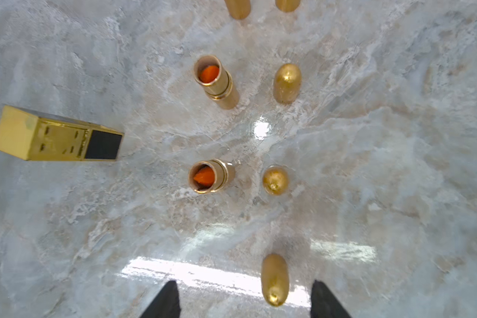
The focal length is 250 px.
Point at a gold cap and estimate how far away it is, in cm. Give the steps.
Location: (275, 279)
Opposite edges: (272, 253), (277, 306)
Size in pixels = √((277 − 272)² + (306 − 253)²) = 53 px
Physical size ≈ 3.6 cm
Distance from the camera = focal length × physical size / size in pixels = 250 × 3.6 / 53 = 17.0 cm
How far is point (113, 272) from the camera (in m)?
0.199
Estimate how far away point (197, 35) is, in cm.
20.1
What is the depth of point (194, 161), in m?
0.196
